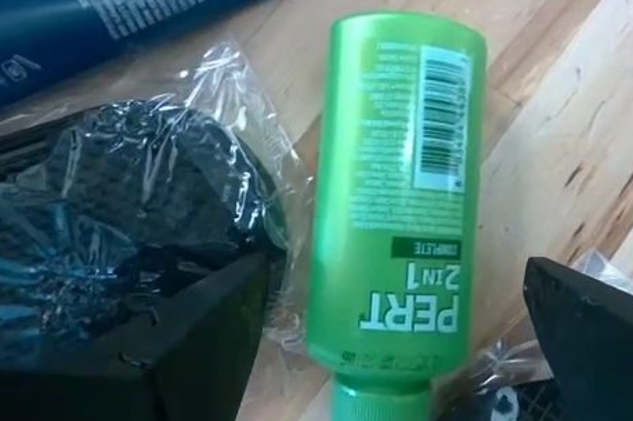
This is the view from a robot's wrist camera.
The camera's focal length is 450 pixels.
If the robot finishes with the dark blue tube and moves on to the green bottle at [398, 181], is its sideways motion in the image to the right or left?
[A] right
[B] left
A

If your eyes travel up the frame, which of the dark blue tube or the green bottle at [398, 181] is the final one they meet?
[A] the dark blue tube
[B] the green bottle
A

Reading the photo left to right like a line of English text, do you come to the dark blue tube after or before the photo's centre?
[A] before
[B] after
A

